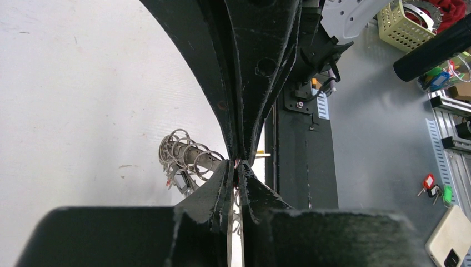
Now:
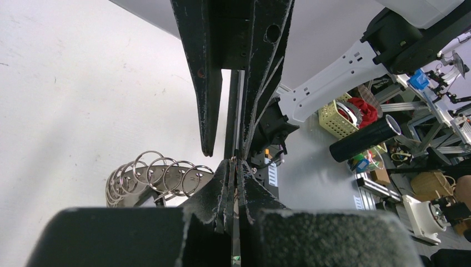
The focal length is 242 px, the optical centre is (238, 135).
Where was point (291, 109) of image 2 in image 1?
[340, 27]
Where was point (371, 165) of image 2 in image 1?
[453, 79]
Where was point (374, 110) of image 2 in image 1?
[461, 5]
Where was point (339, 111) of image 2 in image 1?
[408, 15]
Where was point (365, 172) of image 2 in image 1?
[443, 88]
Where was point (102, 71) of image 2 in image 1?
[119, 20]
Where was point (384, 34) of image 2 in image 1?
moved
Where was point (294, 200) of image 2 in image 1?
[350, 132]
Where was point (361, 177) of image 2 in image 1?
[437, 96]
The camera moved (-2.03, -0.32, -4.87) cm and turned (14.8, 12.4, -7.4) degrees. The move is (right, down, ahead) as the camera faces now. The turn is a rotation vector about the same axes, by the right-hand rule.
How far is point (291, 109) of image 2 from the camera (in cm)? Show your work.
In image 1: (340, 27)
Lens distortion: small
Without the rotation = (340, 27) rotated by (-14.8, -12.4, 7.4) degrees = (285, 109)
Disparity in x = 285 - 291 = -6 px, too small to triangulate
Depth: about 51.7 cm
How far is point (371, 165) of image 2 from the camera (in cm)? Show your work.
In image 1: (453, 79)
Lens distortion: small
Without the rotation = (453, 79) rotated by (-14.8, -12.4, 7.4) degrees = (372, 167)
Disparity in y = 167 - 165 = 2 px, too small to triangulate
Depth: about 80.1 cm
